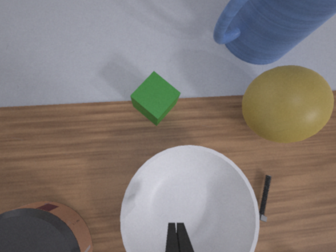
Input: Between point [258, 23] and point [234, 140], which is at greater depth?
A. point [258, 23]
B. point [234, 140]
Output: B
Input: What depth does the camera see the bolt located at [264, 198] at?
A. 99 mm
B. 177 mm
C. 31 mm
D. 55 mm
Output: B
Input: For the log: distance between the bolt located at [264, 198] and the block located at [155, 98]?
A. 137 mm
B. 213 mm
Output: A
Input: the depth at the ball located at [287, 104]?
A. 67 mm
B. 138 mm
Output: B
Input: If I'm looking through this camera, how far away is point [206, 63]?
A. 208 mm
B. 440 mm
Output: A
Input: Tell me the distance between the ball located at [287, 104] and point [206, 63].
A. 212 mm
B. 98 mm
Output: B
